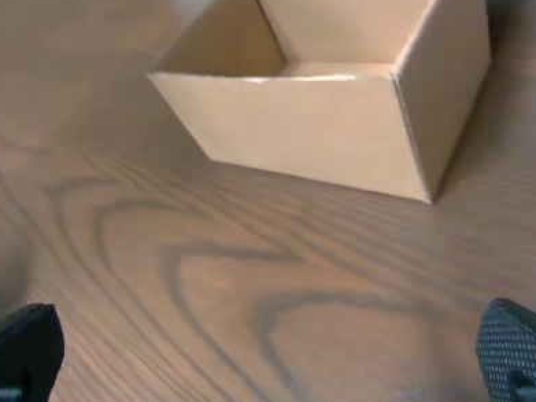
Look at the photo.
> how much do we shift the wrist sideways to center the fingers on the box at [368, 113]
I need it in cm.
5.1 cm right
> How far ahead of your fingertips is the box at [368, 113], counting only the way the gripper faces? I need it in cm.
14.6 cm
